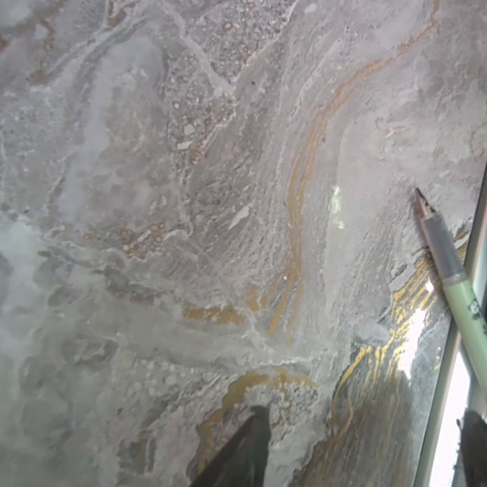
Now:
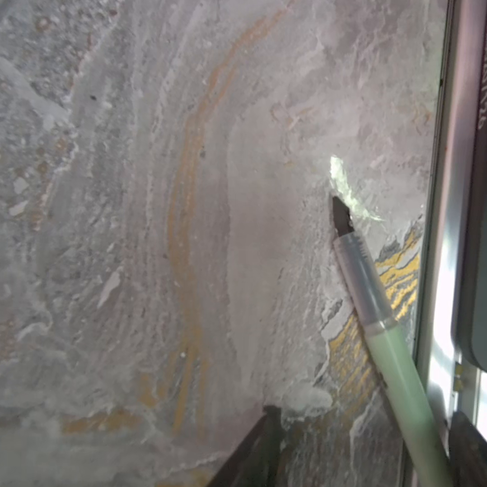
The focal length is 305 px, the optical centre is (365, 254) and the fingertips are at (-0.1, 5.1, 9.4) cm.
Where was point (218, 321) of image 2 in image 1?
[315, 259]
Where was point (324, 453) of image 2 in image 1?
[378, 376]
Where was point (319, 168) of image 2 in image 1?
[404, 168]
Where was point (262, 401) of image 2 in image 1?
[338, 326]
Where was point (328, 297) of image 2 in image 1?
[397, 260]
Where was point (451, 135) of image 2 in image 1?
out of view
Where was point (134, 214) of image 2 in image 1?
[267, 169]
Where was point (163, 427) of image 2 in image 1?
[260, 329]
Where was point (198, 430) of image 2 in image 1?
[286, 337]
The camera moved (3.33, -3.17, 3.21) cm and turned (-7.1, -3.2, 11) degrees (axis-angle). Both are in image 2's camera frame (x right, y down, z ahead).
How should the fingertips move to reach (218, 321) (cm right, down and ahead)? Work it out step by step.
In image 1: (315, 259)
Lens distortion: small
Without the rotation = (315, 259) rotated by (7.1, 3.2, -11) degrees = (330, 229)
Parallax in x = 330 − 218 = 112 px
Pixels from centre = 330 − 365 = -35 px
Depth = (focal length × move right − pixels from centre × move ahead) / parallax = (305 × 3.33 − (-35) × 3.21) / 112 = (1015.65 − (-112.35)) / 112 = 1128 / 112 = 10.1 cm
Right of the camera = (x − centre x) × depth / focal length = (218 − 365) × 10.1 / 305 = -4.9 cm
Down from the camera = (y − centre y) × depth / focal length = (321 − 254) × 10.1 / 305 = 2.2 cm
From the fingertips = (right, down, depth) − fingertips = (-4.9, 2.2, 10.1) − (-0.1, 5.1, 9.4) = (-4.8, -2.9, 0.7) cm
Would the fingertips close on that exact spot? no
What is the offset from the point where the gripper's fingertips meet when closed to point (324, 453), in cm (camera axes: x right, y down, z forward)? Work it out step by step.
In image 1: (378, 376)
Lens distortion: small
Without the rotation = (378, 376) rotated by (7.1, 3.2, -11) degrees = (413, 329)
Parallax in y = 329 − 453 = -124 px
Pixels from centre = 329 − 254 = 75 px
Depth = (focal length × move down − pixels from centre × move ahead) / parallax = (305 × (-3.17) − 75 × 3.21) / (-124) = (-966.85 − 240.75) / (-124) = -1207.6 / (-124) = 9.7 cm
Right of the camera ≈ -1.3 cm
Down from the camera ≈ 6.0 cm
From the fingertips = (right, down, depth) − fingertips = (-1.3, 6.0, 9.7) − (-0.1, 5.1, 9.4) = (-1.2, 0.9, 0.3) cm
Would the fingertips close on that exact spot? yes
